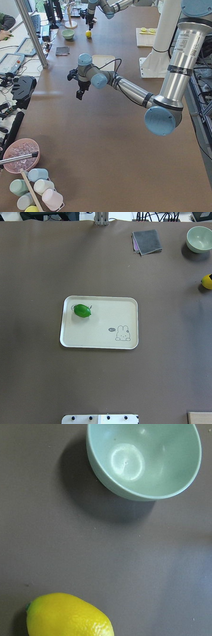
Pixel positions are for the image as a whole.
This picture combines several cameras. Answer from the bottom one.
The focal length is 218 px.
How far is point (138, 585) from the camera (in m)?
0.267
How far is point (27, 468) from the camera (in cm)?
26.0
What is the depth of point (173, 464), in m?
0.272
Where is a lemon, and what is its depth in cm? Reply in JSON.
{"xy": [69, 624], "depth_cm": 18.3}
